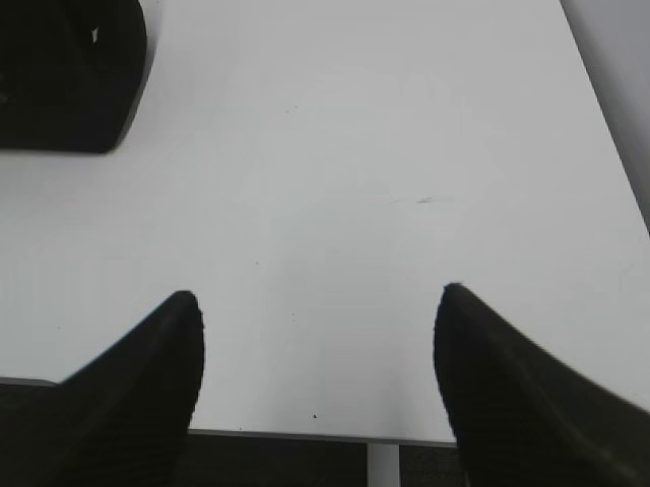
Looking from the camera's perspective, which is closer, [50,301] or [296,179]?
[50,301]

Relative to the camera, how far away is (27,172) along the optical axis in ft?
1.358

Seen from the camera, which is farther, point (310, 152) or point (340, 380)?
point (310, 152)

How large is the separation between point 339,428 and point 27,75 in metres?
0.337

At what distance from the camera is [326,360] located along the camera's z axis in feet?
1.129

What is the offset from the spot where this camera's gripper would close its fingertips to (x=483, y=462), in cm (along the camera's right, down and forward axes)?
(3.0, 1.9, -2.7)

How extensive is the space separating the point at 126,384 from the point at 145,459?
1.5 centimetres

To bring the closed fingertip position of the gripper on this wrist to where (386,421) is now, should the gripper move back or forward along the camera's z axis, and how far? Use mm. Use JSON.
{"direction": "forward", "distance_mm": 204}

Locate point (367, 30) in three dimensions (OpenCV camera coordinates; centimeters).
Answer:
(4.2, -20.7, 53.3)

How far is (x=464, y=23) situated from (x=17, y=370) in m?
0.521

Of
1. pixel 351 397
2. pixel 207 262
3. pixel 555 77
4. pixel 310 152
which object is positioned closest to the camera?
pixel 351 397

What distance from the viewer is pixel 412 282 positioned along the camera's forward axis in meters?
0.380

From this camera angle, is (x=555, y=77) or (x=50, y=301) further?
(x=555, y=77)

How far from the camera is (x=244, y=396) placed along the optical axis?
1.078 ft

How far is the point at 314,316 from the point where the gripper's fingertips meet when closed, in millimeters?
243

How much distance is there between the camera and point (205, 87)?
0.477 meters

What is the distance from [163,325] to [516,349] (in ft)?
0.218

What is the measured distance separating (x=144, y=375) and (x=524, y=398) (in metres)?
0.061

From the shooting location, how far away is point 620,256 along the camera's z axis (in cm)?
40.4

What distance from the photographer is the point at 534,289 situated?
0.383 meters

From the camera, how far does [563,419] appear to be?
0.225 feet

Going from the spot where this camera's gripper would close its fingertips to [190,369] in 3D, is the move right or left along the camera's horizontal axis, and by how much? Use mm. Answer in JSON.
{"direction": "left", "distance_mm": 28}

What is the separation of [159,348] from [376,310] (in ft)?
0.936

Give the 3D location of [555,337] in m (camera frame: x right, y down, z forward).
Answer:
(0.165, 0.081, 0.364)

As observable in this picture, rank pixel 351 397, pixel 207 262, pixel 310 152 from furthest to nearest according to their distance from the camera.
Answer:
pixel 310 152 → pixel 207 262 → pixel 351 397

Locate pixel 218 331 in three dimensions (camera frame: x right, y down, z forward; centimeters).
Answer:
(-7.6, 7.5, 35.1)

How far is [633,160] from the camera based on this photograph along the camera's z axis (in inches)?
18.82
